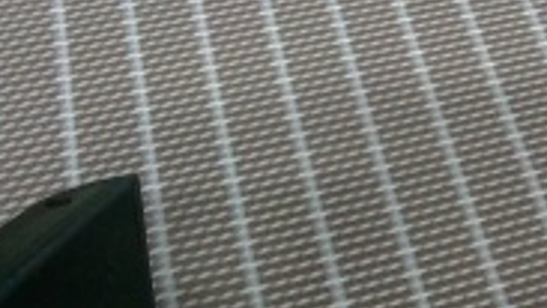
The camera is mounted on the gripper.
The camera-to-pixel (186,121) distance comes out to 4.8 inches.
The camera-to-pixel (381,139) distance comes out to 4.6 inches.
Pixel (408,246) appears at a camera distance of 4.2 inches.
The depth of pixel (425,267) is 4.2 inches.
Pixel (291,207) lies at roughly 4.5 inches from the camera.
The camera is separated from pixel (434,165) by 4.5 inches.
